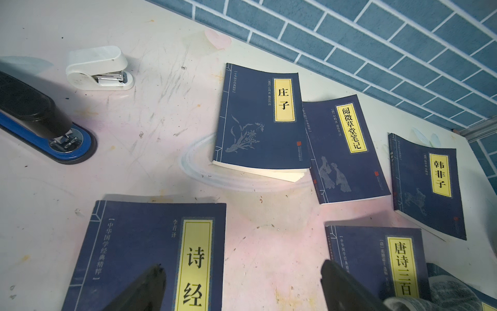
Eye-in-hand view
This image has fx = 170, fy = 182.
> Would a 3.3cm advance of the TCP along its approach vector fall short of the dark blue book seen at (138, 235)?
yes
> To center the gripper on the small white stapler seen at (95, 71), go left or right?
left
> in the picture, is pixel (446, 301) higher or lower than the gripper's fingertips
lower
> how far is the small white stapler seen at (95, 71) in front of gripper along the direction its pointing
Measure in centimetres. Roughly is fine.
approximately 16cm
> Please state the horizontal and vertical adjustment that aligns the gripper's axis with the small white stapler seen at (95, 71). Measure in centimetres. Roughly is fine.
left by 17cm / up by 9cm
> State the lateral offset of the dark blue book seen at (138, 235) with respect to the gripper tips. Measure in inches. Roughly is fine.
left by 4in
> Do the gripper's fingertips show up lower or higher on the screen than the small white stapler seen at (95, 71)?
lower
